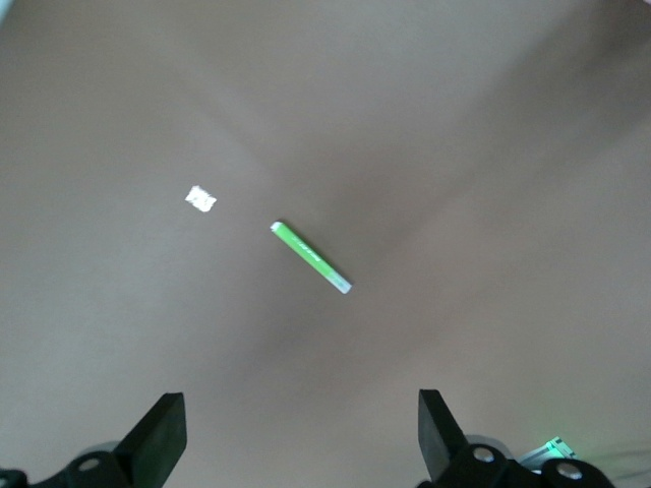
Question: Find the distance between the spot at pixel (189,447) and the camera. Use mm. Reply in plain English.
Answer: By my estimate, the spot at pixel (189,447) is 680 mm from the camera.

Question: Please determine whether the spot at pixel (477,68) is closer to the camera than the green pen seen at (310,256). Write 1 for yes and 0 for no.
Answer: 1

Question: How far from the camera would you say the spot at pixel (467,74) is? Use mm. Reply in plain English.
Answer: The depth of the spot at pixel (467,74) is 424 mm.

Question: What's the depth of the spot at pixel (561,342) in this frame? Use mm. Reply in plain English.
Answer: Along the camera's viewing axis, the spot at pixel (561,342) is 543 mm out.

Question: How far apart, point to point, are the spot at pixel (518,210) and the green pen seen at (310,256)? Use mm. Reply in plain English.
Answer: A string stretched from the spot at pixel (518,210) to the green pen seen at (310,256) would measure 263 mm.

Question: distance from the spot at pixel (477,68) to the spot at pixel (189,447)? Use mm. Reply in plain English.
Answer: The spot at pixel (477,68) and the spot at pixel (189,447) sit about 722 mm from each other.

